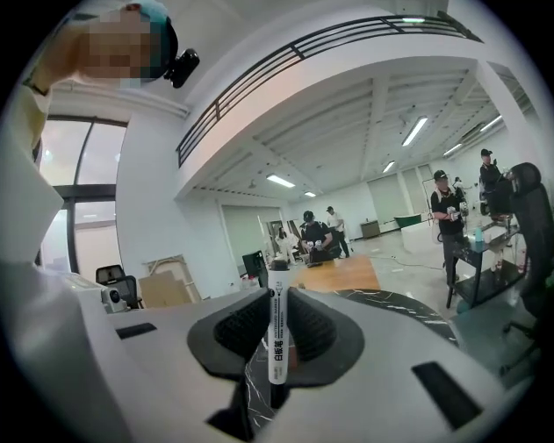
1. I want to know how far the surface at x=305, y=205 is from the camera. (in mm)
6150 mm.
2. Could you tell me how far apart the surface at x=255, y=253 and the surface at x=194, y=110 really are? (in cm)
427.0 cm.
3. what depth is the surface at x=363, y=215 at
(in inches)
207.1 in.
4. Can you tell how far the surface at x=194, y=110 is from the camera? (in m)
2.550 m.
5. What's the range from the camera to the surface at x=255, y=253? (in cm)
362.1 cm.
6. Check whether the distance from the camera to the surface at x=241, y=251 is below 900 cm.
Yes.
